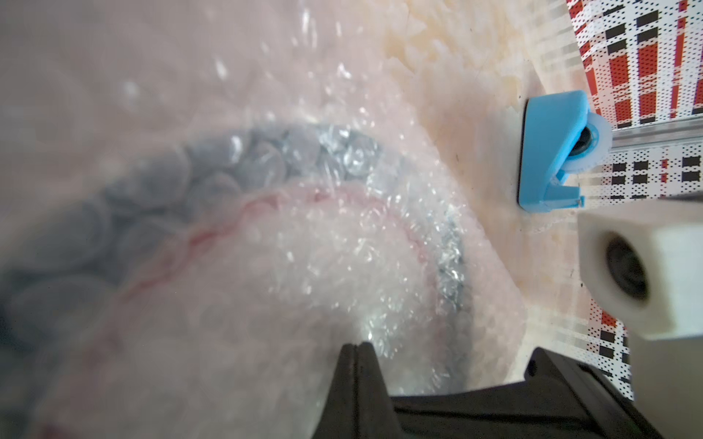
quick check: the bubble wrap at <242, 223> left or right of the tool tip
Left.

